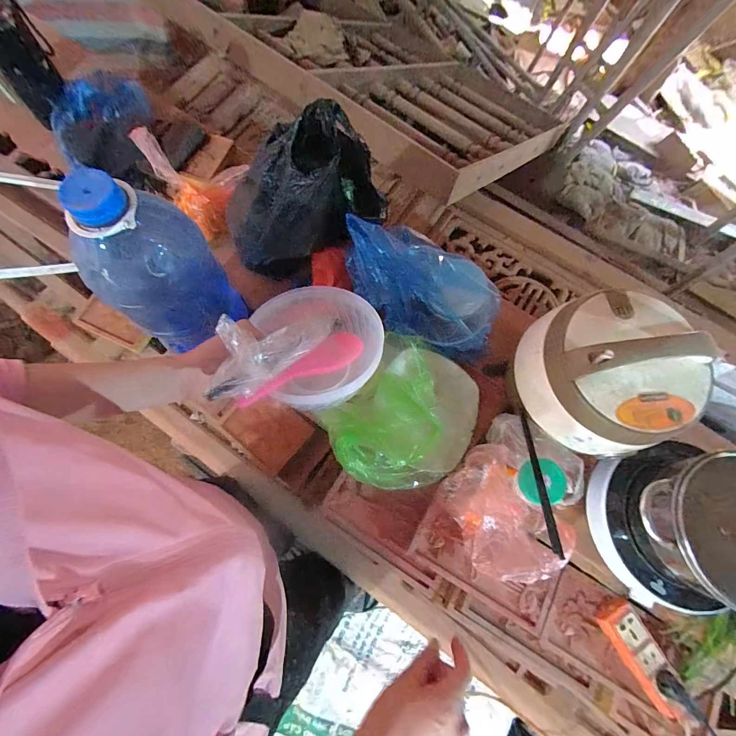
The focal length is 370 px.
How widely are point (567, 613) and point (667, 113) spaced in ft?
7.804

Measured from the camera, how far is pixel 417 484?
62.6 cm

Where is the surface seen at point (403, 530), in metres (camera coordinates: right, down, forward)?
(0.065, 0.291, 0.659)

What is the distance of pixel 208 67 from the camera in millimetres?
1199

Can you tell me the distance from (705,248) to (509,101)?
107.2cm

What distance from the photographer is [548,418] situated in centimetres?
57.8

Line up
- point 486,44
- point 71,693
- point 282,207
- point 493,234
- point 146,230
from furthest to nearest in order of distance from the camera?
point 486,44 → point 493,234 → point 282,207 → point 146,230 → point 71,693

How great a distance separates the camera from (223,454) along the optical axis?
855 millimetres

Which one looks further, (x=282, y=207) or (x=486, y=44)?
(x=486, y=44)

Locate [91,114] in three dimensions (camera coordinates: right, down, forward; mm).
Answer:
(-606, -555, 804)

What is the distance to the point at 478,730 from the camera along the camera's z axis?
1080mm

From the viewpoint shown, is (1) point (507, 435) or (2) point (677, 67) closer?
(1) point (507, 435)

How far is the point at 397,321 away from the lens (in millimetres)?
652

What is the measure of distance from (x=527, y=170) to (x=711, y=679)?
1.795 m

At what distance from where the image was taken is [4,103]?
0.861 metres

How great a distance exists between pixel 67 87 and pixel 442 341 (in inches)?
37.65

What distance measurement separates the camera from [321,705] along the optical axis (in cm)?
106.0

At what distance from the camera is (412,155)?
1053 mm

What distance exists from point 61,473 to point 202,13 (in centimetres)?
152.8

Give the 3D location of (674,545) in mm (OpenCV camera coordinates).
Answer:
(416, 241, 499)

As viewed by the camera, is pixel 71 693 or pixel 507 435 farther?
pixel 507 435

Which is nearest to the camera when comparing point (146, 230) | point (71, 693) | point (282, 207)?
point (71, 693)

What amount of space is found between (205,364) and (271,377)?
0.269ft
